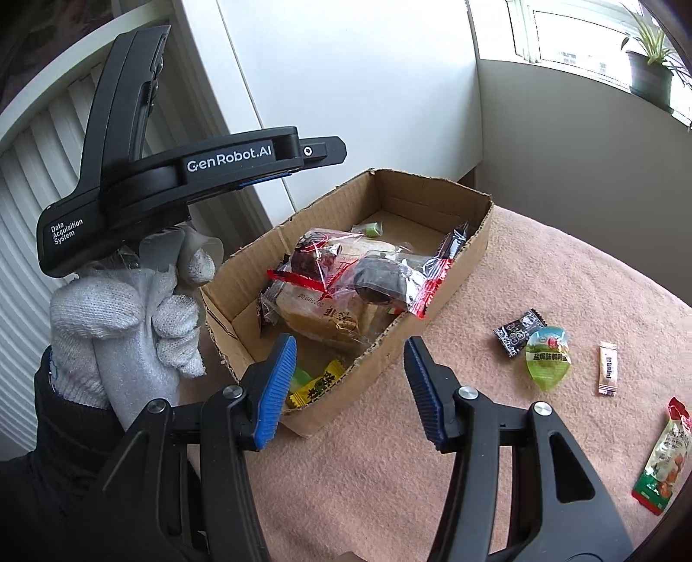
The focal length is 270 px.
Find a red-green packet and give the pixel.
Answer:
(664,458)

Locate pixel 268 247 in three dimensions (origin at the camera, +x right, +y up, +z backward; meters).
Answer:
(-0.081, 0.027, -0.267)

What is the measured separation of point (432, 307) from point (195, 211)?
370 millimetres

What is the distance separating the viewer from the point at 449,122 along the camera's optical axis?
0.497 metres

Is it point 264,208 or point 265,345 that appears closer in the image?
point 265,345

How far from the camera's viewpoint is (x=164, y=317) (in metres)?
0.109

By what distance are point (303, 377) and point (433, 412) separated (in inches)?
5.89

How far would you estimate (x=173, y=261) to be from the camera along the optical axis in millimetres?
113

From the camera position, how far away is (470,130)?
57.0 cm

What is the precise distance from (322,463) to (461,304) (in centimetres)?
17.4

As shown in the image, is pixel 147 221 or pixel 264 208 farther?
pixel 264 208

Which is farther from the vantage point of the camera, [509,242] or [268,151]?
[509,242]

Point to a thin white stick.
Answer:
[608, 368]

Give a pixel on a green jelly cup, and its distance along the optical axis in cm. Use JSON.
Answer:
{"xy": [548, 357], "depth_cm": 14.8}

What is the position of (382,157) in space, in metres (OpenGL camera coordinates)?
(0.059, 0.192, -0.413)

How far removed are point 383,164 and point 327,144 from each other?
30.4 cm

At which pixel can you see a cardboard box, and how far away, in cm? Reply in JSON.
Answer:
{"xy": [459, 268], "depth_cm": 19.3}

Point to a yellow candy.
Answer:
(320,385)

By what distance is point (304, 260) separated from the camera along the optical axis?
206mm

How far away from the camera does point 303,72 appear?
0.846 feet

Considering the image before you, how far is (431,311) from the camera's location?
0.650 ft

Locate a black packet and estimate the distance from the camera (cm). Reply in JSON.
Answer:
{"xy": [517, 331], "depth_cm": 18.0}

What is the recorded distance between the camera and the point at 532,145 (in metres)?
0.520
